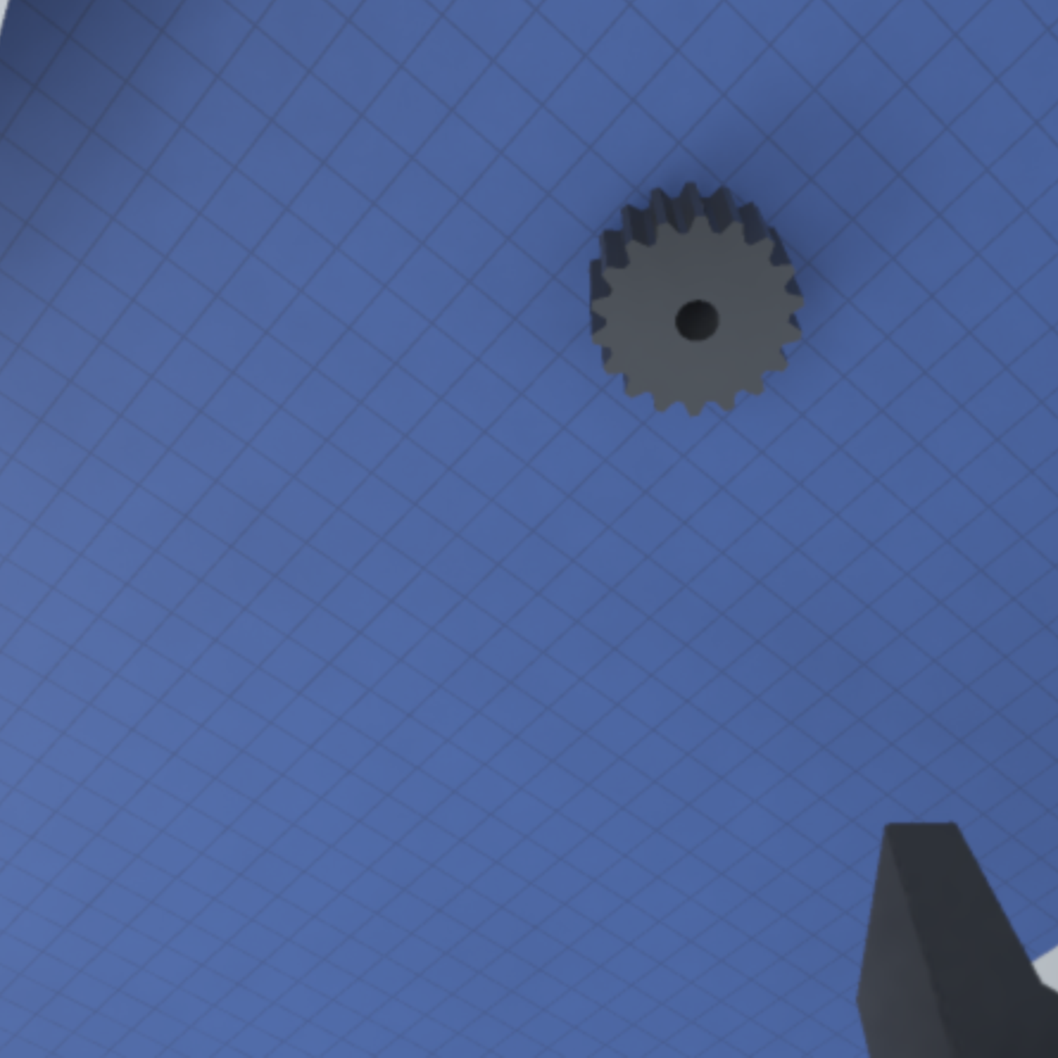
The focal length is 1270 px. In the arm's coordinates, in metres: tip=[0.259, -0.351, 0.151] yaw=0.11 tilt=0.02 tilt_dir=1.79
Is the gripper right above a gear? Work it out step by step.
Gear: at (681, 272)
Spot straight below the gripper: (482, 391)
Offset right in the image: about 0.029 m
Offset up in the image: about 0.025 m
Image right, in the arm's axes = (cos(yaw), sin(yaw)) = (cos(0.11), sin(0.11)) = (0.994, 0.110)
Image up, in the arm's axes = (-sin(yaw), cos(yaw)) = (-0.110, 0.994)
Move = offset right * image right + offset up * image up = 0.029 * (0.994, 0.110) + 0.025 * (-0.110, 0.994) = (0.026, 0.028) m
Target = tip + move = (0.259, -0.351) + (0.026, 0.028) = (0.285, -0.323) m
Distance to move = sqrt(0.026^2 + 0.028^2) = 0.038 m
Lined up (within 0.02 m)? 0.038 >= 0.02, so no
